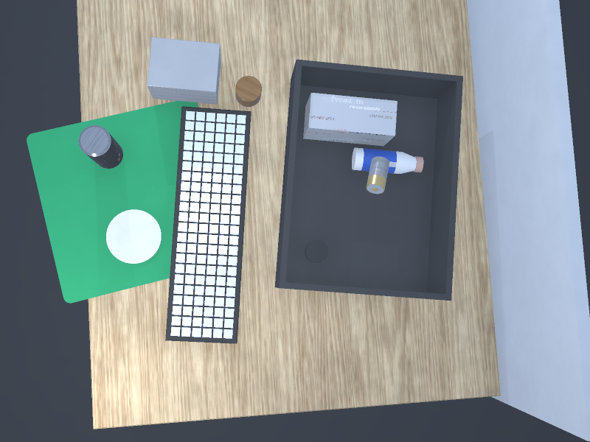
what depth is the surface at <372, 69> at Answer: 1.20 meters.
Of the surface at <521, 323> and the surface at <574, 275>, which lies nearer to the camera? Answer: Looks like the surface at <574, 275>.
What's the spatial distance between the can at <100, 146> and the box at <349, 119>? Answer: My estimate is 0.43 meters.
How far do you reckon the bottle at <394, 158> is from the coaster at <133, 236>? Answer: Close to 0.50 meters.
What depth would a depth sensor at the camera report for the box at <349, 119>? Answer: That's 1.21 meters.
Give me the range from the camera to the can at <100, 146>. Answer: Looks like 1.13 meters.
